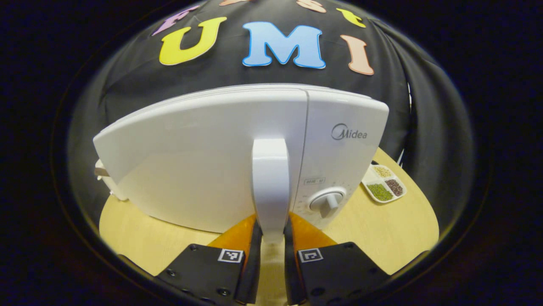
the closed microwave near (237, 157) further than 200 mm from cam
no
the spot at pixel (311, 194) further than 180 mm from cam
no
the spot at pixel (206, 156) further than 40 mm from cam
yes
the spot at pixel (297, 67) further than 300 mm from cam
yes
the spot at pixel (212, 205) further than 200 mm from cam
no
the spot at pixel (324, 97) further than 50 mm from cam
yes
